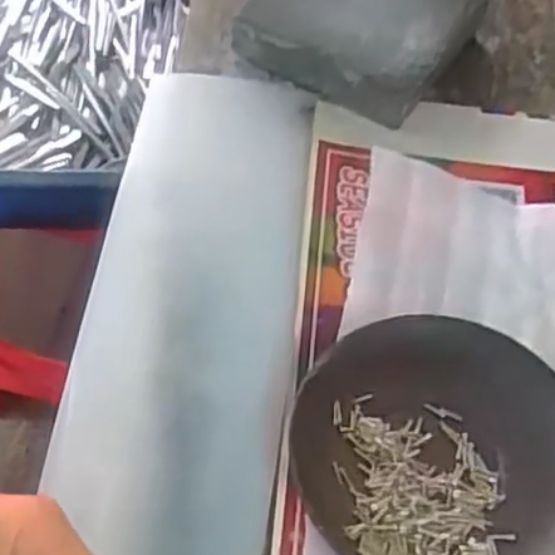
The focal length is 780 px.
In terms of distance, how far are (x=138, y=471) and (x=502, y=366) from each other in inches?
6.24

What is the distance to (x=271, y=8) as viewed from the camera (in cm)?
42.6

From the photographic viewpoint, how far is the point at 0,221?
0.54m

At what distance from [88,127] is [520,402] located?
0.37 meters

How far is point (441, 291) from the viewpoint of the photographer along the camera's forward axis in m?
0.37

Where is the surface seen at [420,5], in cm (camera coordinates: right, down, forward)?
(7.3, -14.5, 44.4)

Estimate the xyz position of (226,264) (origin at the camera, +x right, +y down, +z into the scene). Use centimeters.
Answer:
(-2.5, -0.6, 36.5)

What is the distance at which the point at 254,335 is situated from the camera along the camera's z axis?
0.34 meters

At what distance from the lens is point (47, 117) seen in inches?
22.32

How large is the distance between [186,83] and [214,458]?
0.698ft

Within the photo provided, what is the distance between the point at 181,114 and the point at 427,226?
139 millimetres

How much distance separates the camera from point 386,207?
0.39 meters

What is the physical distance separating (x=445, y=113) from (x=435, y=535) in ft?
0.75

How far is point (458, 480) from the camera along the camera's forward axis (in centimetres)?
32.3

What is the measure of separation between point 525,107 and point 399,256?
13.3 centimetres

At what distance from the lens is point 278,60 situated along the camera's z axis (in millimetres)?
434

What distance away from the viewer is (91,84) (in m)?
0.59

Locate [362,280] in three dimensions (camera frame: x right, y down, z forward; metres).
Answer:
(0.038, 0.002, 0.372)
